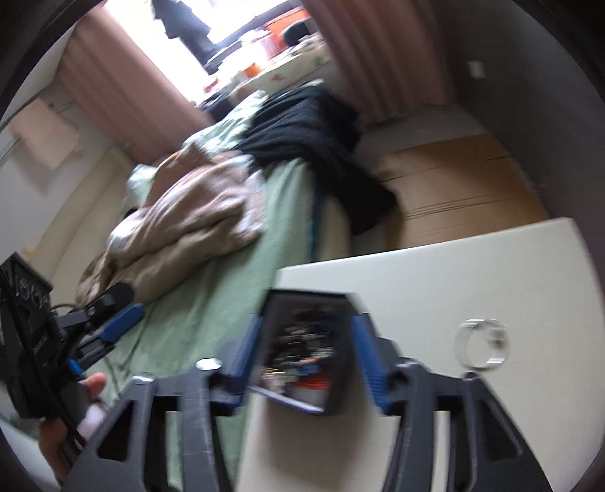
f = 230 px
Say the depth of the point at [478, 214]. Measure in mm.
667 mm or so.

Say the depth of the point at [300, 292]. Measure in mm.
246 mm or so.

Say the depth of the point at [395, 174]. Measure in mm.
987 mm or so.

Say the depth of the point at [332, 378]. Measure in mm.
176 mm or so.

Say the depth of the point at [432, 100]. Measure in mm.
1041 mm or so.

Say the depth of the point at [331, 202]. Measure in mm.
690 mm or so.

